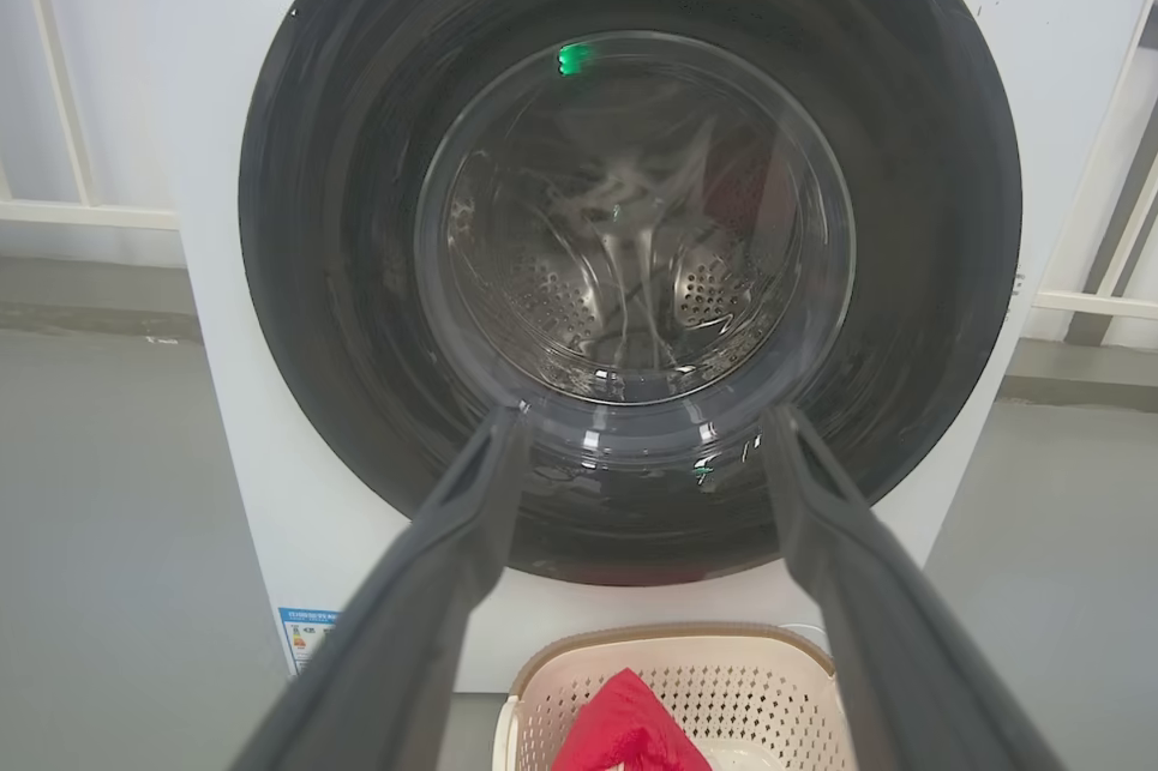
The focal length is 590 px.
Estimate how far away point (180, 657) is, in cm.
62.2
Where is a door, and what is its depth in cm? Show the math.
Pixel: (330, 266)
Edges: (241, 247), (1017, 247)
Size in the image = 1017 - 241 = 776 px
Real size ≈ 48.2 cm
Distance from the camera = focal length · real size / size in the image = 590 · 48.2 / 776 = 36.6 cm
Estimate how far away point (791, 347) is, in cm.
47.2
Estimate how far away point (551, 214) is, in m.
0.425
